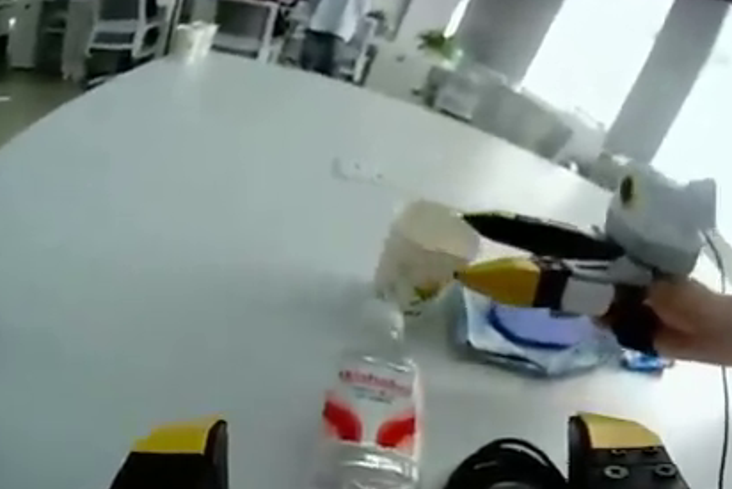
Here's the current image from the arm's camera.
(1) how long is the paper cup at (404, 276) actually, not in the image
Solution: 0.090 meters
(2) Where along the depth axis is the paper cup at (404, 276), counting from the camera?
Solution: 0.269 meters
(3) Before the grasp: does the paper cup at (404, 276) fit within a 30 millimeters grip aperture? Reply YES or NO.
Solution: NO
